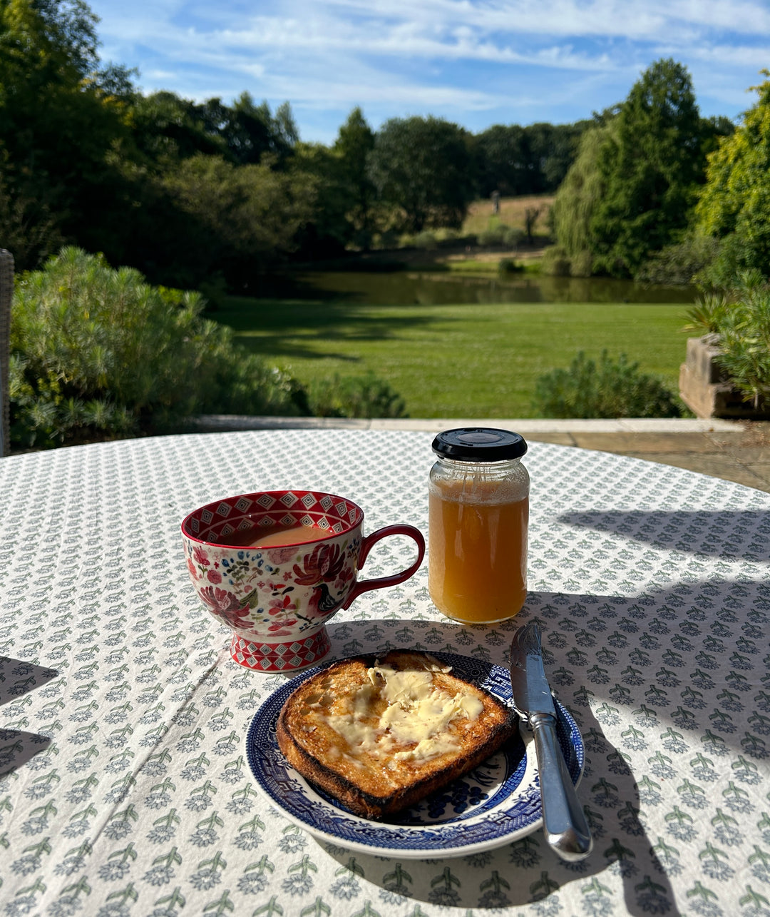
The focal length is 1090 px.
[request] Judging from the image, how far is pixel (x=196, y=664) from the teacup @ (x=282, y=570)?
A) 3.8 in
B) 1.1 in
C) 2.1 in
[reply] A
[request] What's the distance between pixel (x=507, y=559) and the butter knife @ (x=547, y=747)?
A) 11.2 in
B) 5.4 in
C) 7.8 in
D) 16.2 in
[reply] C
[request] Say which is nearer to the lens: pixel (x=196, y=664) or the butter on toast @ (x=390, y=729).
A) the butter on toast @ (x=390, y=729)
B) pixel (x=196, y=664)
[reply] A
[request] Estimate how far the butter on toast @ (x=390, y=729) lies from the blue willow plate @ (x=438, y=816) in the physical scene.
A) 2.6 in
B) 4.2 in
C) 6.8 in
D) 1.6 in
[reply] A
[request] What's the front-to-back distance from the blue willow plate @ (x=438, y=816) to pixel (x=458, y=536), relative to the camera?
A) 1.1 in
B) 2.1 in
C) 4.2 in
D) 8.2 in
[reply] D
